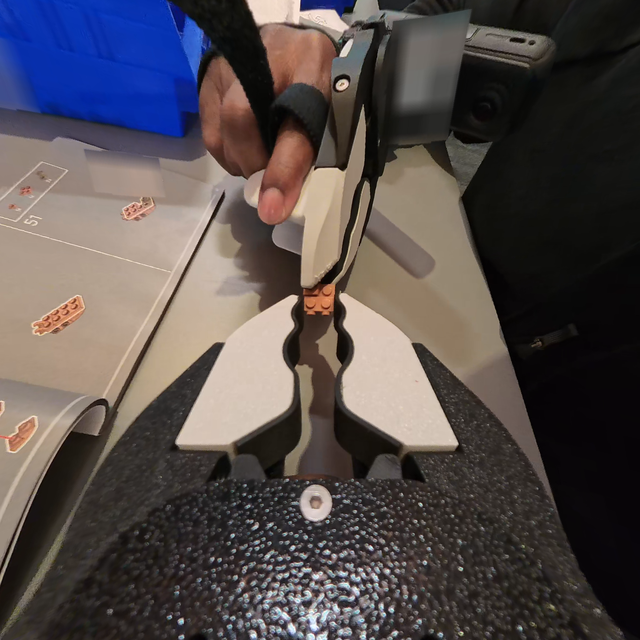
Estimate how far the point at (241, 195) lies from the point at (474, 122) in the physical scene. Report lengths in mm. Use a full sentence.
Answer:
The segment joining the point at (474, 122) and the point at (241, 195) has a length of 178 millimetres.
Depth-wise, the point at (126, 311) or the point at (241, 195): which comes first? Use a full sentence.
Answer:
Of the point at (126, 311) and the point at (241, 195), the lower depth value goes to the point at (126, 311).
Guess how far the point at (575, 26) is from the lens. Report lengths in mm. Use a full sentence.
Answer:
The point at (575, 26) lies at roughly 192 millimetres from the camera.
How far into the scene is the point at (1, 191), counting from the camera, in mm? Use a full sentence.
Answer:
The distance between the camera and the point at (1, 191) comes out to 179 millimetres.
Which sits further from the lens, the point at (586, 165) or the point at (501, 230)? Use a full sentence.
Answer:
Looking at the point at (501, 230) and the point at (586, 165), the one further back is the point at (501, 230).
How far does the point at (474, 122) lie from the point of view of this shot, in mm? Use a full sentence.
Answer:
The camera sees the point at (474, 122) at a depth of 163 millimetres.
